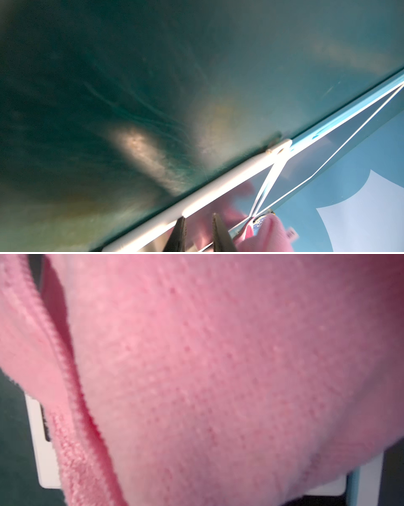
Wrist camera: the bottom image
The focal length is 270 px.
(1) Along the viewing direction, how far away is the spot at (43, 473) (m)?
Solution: 0.140 metres
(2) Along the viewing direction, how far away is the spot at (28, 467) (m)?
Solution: 0.142 metres
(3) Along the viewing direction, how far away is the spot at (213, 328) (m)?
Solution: 0.060 metres
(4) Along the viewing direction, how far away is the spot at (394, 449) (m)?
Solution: 0.133 metres
